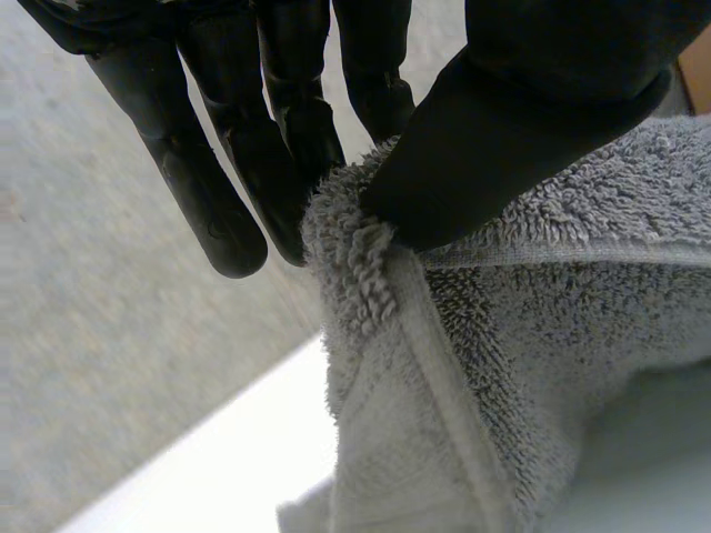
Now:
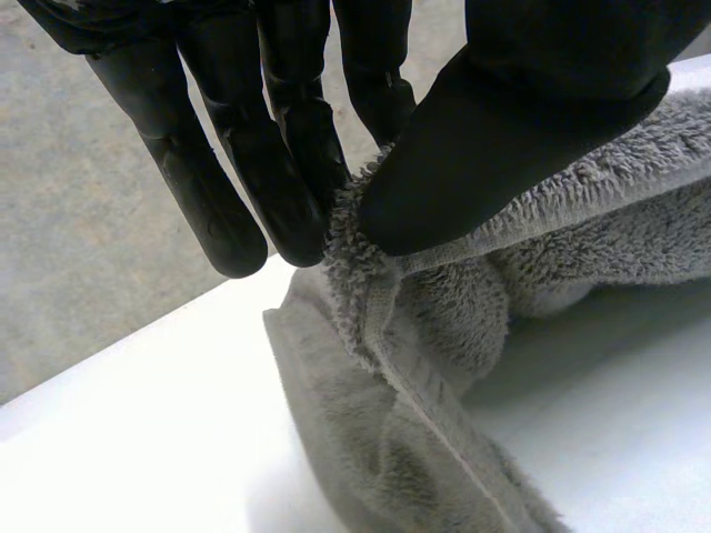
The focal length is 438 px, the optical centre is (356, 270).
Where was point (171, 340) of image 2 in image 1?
[169, 488]
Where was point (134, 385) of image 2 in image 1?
out of view
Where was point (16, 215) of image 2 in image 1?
[9, 378]
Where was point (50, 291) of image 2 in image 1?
[45, 447]
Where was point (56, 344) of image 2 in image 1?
[52, 501]
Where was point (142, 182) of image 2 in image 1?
[131, 325]
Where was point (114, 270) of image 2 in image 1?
[109, 415]
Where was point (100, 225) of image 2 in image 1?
[93, 373]
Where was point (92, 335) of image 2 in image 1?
[90, 485]
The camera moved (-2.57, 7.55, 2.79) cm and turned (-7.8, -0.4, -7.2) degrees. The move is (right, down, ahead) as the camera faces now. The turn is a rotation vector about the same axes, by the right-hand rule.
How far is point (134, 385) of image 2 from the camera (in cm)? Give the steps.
Same point in image 1: out of view, so can't triangulate
Depth: about 43.7 cm
